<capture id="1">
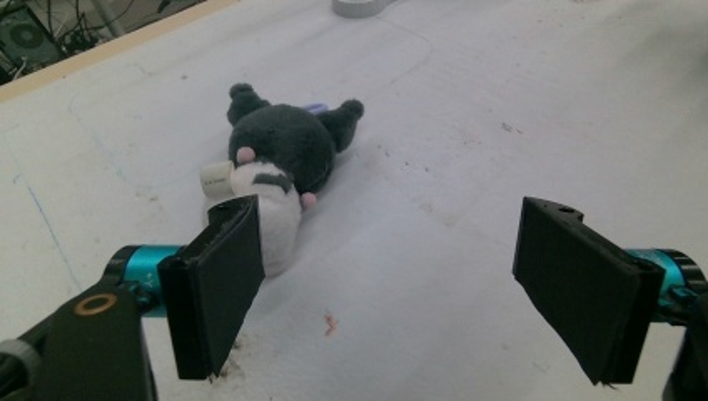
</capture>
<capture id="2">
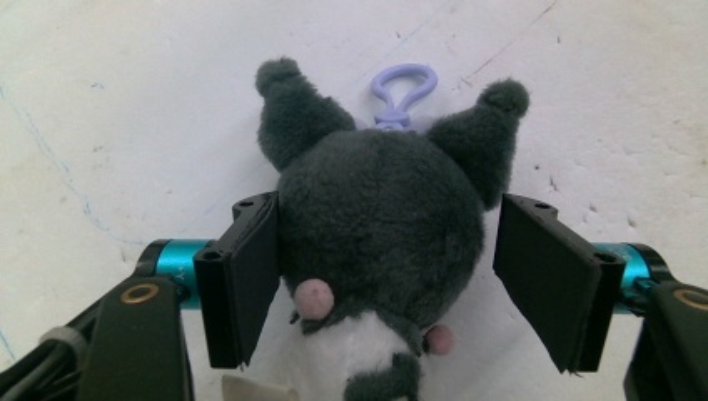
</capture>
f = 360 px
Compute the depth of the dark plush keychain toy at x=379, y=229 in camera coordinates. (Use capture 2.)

Around 81 mm

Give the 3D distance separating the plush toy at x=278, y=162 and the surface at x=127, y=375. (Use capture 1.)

Around 154 mm

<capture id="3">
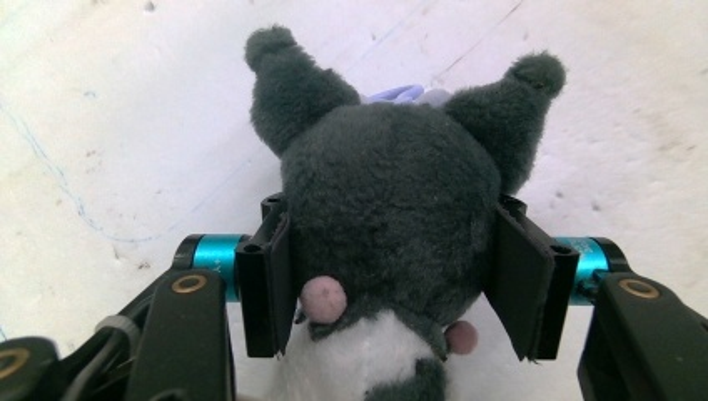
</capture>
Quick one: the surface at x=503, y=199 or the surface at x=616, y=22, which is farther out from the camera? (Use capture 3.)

The surface at x=616, y=22

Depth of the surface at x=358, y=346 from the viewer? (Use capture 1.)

Around 179 mm

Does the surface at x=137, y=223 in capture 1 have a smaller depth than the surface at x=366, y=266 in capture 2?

No

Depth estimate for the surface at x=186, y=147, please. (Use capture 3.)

Around 169 mm

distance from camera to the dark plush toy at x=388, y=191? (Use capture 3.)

Around 71 mm

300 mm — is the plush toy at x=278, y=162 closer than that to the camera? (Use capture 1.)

Yes

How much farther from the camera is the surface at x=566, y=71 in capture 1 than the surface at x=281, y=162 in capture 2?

203 mm

